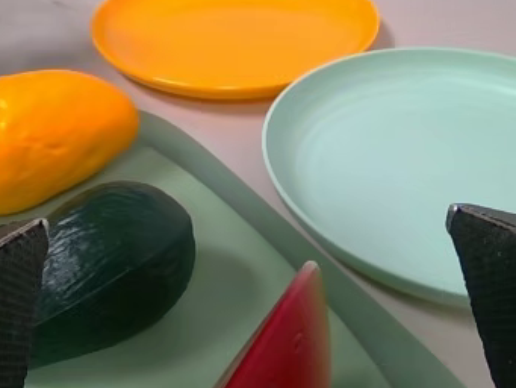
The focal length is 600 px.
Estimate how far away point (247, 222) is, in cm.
26.8
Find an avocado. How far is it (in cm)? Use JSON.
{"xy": [118, 267], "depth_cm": 20.1}
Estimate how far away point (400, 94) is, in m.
0.34
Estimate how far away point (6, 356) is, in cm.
8.0
